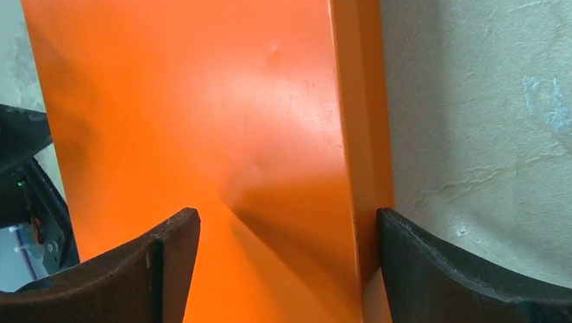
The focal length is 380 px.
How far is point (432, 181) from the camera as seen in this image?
170mm

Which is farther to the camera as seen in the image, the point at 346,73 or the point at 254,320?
the point at 254,320

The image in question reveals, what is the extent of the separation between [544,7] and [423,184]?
0.082 metres

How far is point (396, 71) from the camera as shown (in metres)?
0.172

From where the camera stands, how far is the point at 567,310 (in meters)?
0.046

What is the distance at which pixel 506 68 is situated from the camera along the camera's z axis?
5.70 inches

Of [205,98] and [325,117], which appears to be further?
[205,98]

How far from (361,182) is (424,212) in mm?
62

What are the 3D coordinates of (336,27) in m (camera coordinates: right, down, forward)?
(0.016, -0.042, 0.120)

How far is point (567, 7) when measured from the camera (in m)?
0.131

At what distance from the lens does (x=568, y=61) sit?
132 mm

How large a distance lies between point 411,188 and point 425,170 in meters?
0.011

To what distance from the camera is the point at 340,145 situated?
12.5 centimetres

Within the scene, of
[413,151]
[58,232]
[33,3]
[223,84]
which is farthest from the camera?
[58,232]

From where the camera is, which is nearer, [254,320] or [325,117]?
[325,117]

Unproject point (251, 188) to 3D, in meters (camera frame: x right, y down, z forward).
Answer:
(-0.014, 0.011, 0.149)

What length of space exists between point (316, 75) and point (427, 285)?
7.2 cm

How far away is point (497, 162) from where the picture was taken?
152 mm

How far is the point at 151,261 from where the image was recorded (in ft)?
0.322

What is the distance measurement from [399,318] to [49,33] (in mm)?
229

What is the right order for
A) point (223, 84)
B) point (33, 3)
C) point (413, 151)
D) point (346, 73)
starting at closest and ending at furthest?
point (346, 73) → point (223, 84) → point (413, 151) → point (33, 3)

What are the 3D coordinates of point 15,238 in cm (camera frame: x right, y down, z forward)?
(-39.0, 11.1, 53.6)

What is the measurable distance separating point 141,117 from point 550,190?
0.586 feet
